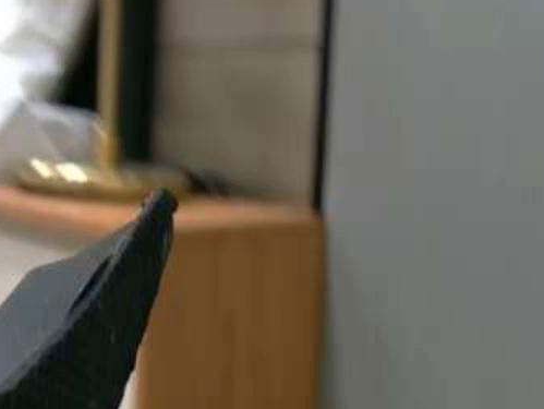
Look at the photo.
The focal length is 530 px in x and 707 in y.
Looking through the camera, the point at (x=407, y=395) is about 65.3 cm away.
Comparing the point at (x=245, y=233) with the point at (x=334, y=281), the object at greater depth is the point at (x=334, y=281).
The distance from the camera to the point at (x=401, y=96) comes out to 65.9 cm.
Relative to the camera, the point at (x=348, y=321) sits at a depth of 71.3 cm.
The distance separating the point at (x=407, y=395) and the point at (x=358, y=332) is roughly 9.2 cm.
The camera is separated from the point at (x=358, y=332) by 70.3 cm.
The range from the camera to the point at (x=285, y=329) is 68.1 cm.
